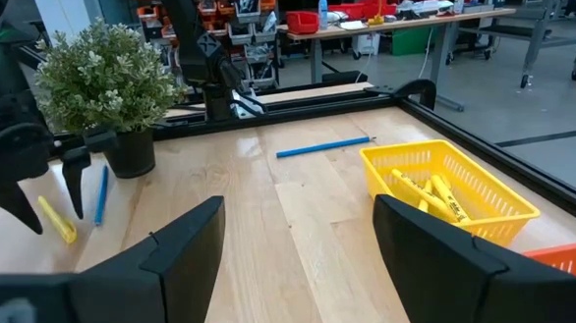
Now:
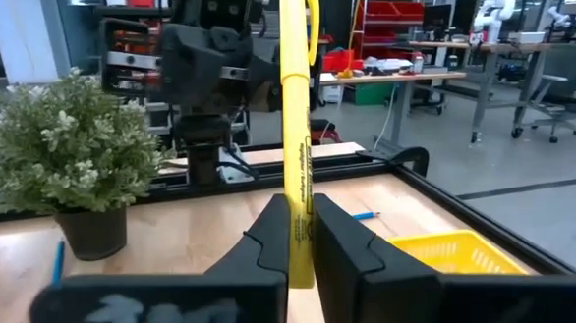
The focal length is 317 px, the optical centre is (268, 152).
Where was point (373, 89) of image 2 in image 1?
[410, 36]
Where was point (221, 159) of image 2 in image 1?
[234, 98]
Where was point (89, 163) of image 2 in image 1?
[115, 91]
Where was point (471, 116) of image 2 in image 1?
[522, 58]
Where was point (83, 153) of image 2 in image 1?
[110, 85]
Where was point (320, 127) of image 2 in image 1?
[351, 78]
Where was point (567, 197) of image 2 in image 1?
out of view
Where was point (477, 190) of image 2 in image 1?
[521, 137]
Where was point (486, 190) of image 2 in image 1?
[531, 137]
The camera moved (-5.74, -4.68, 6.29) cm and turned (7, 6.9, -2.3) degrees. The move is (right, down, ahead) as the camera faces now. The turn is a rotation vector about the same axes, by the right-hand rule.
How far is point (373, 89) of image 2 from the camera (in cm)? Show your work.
Same point in image 1: (410, 36)
Lens distortion: small
Without the rotation = (410, 36) rotated by (-7, -6.9, 2.3) degrees = (366, 87)
Parallax in x = 366 - 373 = -7 px, too small to triangulate
Estimated depth ≈ 476.1 cm
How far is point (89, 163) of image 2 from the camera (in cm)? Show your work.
Same point in image 1: (115, 91)
Lens distortion: small
Without the rotation = (115, 91) rotated by (-7, -6.9, 2.3) degrees = (70, 121)
Parallax in y = 121 - 163 = -42 px
Pixels from centre = 121 - 152 = -31 px
Depth = (focal length × move down - pixels from centre × move ahead) / parallax = (317 × (-4.68) - (-31) × 6.29) / (-42) = (-1483.56 - (-194.99)) / (-42) = -1288.57 / (-42) = 30.7 cm
